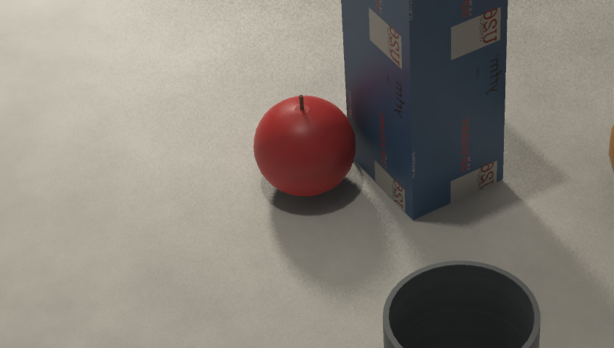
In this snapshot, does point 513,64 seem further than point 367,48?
Yes

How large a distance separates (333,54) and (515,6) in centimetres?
13.6

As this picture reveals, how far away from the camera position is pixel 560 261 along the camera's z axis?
1003 millimetres

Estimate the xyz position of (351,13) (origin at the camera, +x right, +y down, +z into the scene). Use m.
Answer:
(0.026, -0.094, 1.001)

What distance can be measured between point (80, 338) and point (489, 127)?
273 millimetres

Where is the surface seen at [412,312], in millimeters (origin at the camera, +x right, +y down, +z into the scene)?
(55, 73, 895)

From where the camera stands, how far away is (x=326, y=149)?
1.022 meters

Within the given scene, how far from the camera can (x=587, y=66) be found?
1.142 metres

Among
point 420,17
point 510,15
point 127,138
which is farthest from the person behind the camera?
point 510,15

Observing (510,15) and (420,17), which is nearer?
(420,17)

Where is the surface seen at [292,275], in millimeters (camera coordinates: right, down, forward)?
(-9, 60, 1007)

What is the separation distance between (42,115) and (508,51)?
318mm

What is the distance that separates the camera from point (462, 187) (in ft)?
3.421

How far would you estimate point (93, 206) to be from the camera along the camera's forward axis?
3.485 feet

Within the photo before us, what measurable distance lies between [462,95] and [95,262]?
241 mm

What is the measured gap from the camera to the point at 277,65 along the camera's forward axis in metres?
1.161

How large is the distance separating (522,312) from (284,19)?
1.280 feet

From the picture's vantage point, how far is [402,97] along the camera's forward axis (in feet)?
3.223

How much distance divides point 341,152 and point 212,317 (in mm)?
130

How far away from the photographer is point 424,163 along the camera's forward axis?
1.012m

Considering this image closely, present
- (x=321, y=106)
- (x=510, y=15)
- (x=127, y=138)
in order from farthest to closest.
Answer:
(x=510, y=15)
(x=127, y=138)
(x=321, y=106)

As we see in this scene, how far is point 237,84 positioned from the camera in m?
1.148

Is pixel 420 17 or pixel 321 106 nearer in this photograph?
pixel 420 17
